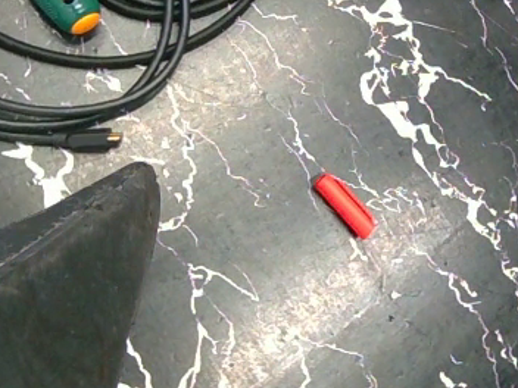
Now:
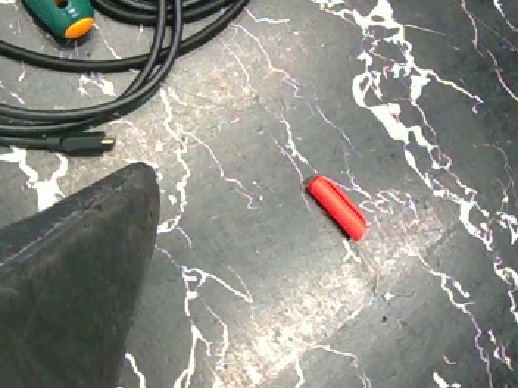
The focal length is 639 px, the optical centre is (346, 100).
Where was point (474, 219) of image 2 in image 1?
[482, 218]
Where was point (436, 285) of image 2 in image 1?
[443, 285]
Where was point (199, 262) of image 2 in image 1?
[205, 260]
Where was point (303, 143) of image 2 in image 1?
[311, 140]
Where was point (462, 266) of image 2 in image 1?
[470, 265]
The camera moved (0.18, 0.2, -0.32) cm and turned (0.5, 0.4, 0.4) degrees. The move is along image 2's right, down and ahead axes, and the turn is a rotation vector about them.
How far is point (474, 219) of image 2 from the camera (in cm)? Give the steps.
In image 1: (482, 218)
Lens distortion: small
Without the rotation = (482, 218) rotated by (-0.5, -0.4, -0.4) degrees = (478, 223)
Parallax in x = 478 - 474 = 4 px, too small to triangulate
Depth by eye ≈ 40.1 cm
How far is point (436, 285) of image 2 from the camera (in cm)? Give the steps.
In image 1: (443, 285)
Lens distortion: small
Without the rotation = (443, 285) rotated by (-0.5, -0.4, -0.4) degrees = (440, 290)
Parallax in y = 290 - 285 = 5 px, too small to triangulate
Depth by eye ≈ 38.2 cm
